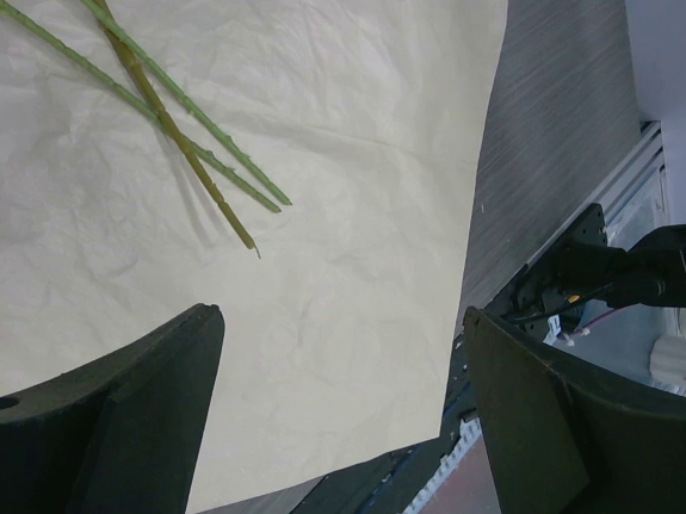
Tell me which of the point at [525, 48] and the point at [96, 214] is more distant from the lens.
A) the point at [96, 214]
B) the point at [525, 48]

B)

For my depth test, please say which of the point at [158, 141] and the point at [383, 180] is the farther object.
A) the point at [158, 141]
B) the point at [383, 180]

B)

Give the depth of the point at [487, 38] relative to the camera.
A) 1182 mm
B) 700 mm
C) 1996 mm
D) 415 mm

D)

